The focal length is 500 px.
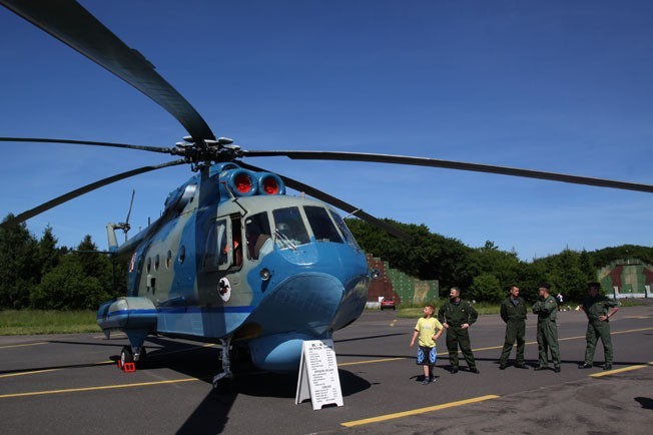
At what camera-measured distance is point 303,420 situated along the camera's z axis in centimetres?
670

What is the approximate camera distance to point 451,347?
416 inches

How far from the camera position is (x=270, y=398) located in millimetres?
8148

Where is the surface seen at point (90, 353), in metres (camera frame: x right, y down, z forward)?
(-7.55, 4.34, 15.88)

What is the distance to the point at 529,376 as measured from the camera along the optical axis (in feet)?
32.5

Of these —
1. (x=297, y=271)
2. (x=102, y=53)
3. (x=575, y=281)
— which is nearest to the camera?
(x=102, y=53)

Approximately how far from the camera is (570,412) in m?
6.88

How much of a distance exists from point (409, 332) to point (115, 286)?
12.7 m

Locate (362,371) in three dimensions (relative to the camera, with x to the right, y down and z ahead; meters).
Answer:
(0.78, 3.39, 10.93)

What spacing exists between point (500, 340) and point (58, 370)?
1372 centimetres

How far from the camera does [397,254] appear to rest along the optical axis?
79062mm

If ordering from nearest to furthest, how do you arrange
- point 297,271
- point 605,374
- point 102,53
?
1. point 102,53
2. point 297,271
3. point 605,374

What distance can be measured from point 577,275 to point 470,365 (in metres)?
70.6

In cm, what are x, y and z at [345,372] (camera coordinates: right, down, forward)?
(40, 337, 1079)

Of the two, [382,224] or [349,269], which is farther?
[382,224]

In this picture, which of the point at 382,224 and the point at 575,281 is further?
the point at 575,281

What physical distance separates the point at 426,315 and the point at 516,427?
3444 mm

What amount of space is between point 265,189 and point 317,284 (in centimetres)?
290

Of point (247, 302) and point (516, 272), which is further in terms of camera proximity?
point (516, 272)

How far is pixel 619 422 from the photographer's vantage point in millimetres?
6336

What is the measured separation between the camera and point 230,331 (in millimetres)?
7949

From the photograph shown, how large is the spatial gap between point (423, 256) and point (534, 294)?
16.9m

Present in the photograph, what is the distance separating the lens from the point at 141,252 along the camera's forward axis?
12688mm
